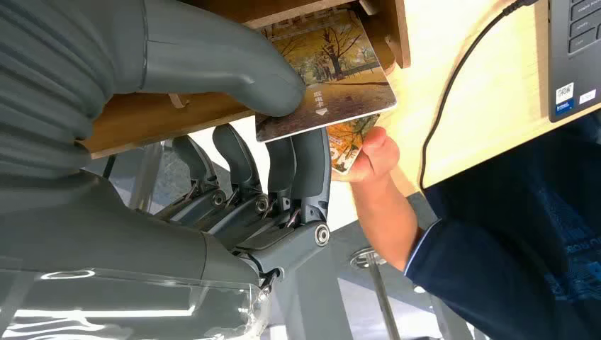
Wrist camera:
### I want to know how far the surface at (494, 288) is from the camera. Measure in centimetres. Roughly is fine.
~34 centimetres.

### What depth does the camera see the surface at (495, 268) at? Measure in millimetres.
~345 millimetres.

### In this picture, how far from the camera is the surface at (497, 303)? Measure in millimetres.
~339 millimetres.

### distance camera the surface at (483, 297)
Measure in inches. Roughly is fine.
~14 inches.

